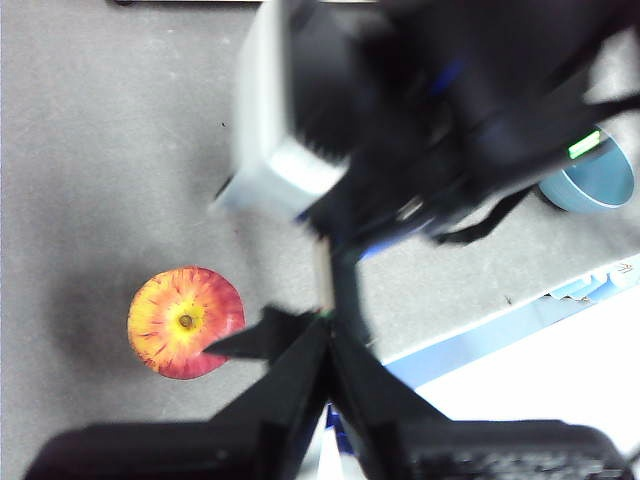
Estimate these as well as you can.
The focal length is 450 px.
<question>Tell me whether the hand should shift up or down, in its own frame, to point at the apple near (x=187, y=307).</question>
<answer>Down</answer>
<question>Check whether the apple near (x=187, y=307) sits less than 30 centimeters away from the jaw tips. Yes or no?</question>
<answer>Yes</answer>
